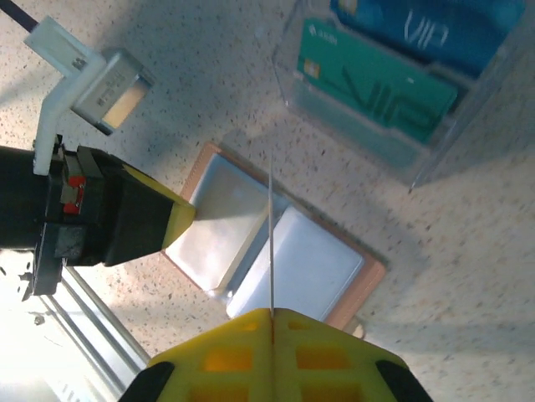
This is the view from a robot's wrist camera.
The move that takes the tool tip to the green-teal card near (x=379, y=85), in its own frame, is 2.2 inches to the right, 2.1 inches up and 4.3 inches forward.
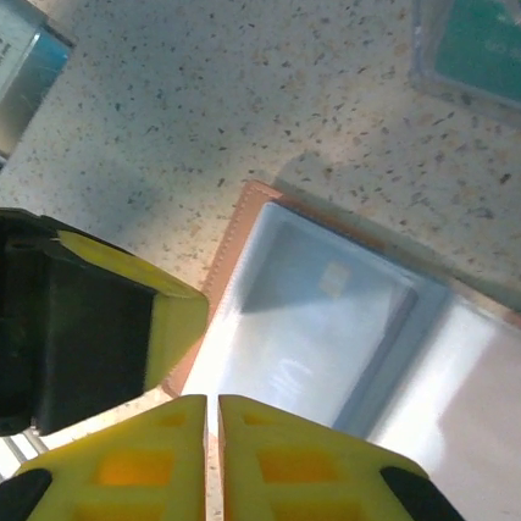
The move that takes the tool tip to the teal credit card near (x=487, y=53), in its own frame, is 3.1 inches to the right, 2.4 inches up and 3.1 inches forward.
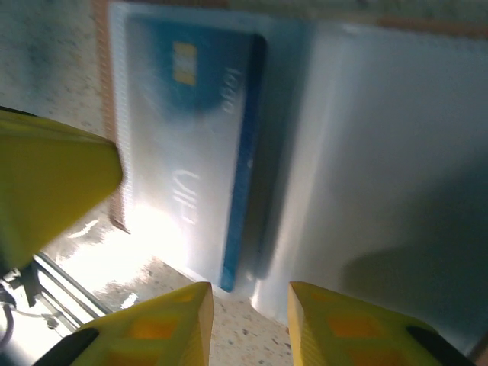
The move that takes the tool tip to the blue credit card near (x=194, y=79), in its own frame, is 0.6 inches to the left, 2.4 inches up and 0.9 inches forward.
